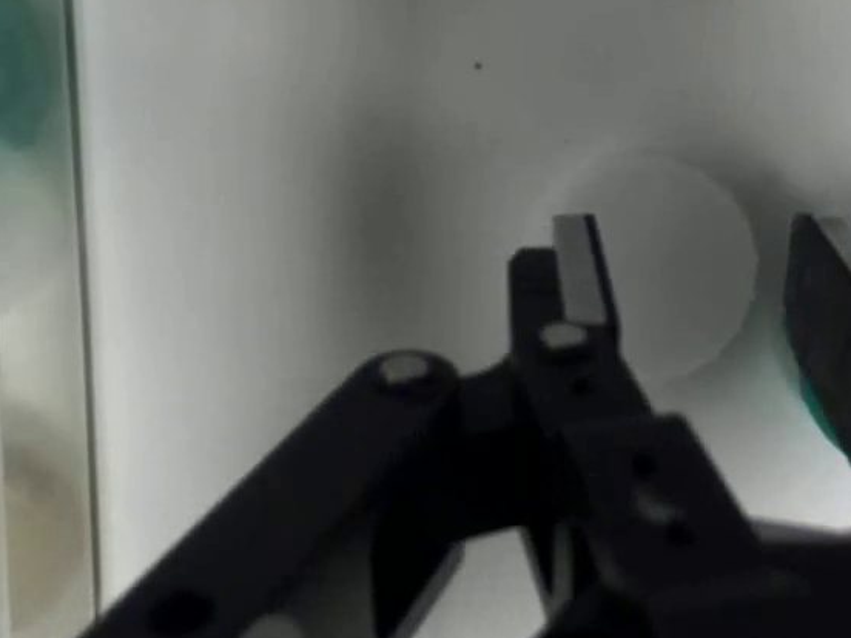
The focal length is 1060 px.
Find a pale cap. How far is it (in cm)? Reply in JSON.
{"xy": [683, 275], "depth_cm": 18.1}
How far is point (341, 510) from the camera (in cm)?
9.7
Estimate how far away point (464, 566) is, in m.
0.195
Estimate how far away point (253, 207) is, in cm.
20.0
